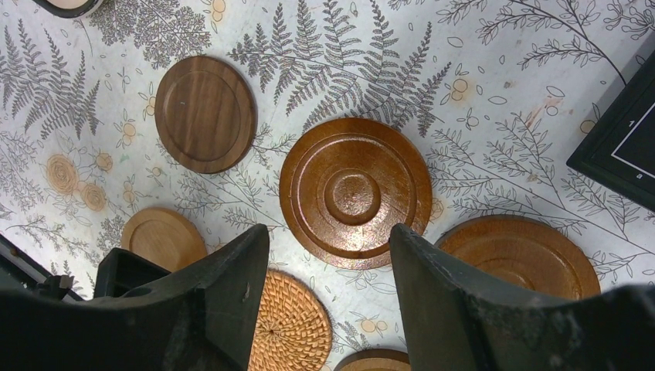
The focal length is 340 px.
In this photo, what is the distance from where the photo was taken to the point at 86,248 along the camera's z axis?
0.33 m

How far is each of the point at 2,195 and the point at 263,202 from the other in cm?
30.4

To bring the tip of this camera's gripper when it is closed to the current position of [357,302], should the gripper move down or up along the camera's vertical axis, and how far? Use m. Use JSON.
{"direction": "down", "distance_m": 0.071}

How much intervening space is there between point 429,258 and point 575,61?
0.581 feet

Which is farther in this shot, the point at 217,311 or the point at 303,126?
the point at 303,126

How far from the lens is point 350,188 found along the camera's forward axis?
0.24 metres

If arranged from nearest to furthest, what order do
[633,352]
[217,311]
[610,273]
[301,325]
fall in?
[633,352] < [217,311] < [610,273] < [301,325]

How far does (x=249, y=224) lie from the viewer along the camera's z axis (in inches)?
10.87

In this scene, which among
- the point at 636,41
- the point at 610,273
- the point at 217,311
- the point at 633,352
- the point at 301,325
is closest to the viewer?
the point at 633,352

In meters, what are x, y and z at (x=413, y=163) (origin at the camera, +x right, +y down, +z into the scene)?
(0.055, -0.017, 0.221)

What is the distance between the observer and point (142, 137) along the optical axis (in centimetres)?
28.7

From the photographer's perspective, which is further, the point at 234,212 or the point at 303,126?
the point at 234,212

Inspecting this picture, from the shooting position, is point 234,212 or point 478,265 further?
point 234,212

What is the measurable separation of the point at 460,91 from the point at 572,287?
0.471 ft

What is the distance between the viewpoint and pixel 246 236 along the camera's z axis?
12.4 cm

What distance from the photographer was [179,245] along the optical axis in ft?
0.96

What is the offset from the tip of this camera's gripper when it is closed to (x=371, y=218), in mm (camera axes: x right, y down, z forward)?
(30, 2, 90)

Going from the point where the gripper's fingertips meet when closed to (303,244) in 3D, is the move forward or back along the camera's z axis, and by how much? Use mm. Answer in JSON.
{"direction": "forward", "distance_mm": 104}

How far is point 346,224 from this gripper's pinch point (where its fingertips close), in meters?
0.10

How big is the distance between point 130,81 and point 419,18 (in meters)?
0.24

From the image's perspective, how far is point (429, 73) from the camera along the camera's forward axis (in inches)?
8.53

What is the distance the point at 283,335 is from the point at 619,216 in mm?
257

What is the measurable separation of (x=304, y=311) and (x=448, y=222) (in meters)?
0.14

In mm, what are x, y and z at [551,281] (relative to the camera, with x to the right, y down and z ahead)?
(143, 60, 213)

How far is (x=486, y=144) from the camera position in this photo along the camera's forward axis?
0.22 meters

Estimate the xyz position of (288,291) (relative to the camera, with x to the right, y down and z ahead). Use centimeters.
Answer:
(-3.4, 8.4, 27.3)

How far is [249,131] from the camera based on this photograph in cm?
25.1
